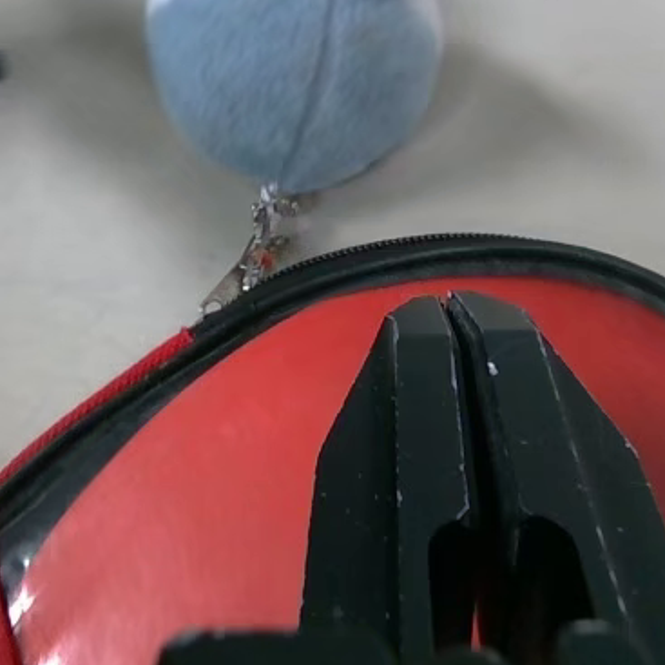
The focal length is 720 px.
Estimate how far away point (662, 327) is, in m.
0.149
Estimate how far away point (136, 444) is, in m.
0.141
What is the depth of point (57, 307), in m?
0.206
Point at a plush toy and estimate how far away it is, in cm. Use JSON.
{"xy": [294, 33], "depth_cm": 15.2}
